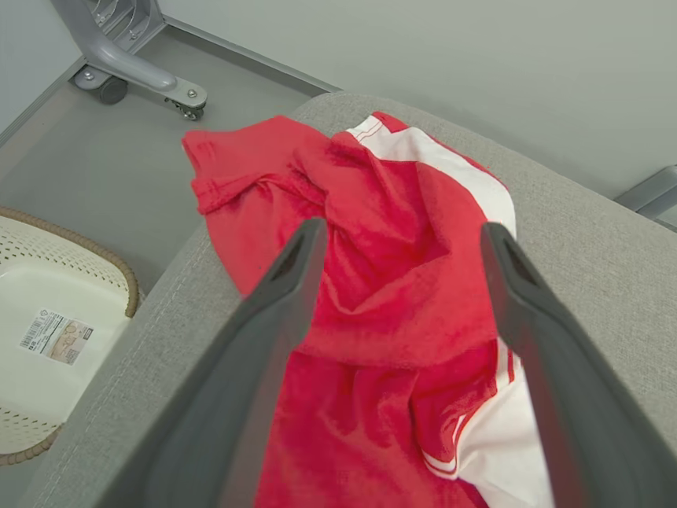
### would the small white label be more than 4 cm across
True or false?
True.

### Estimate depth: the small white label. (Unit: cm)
Roughly 48.3 cm.

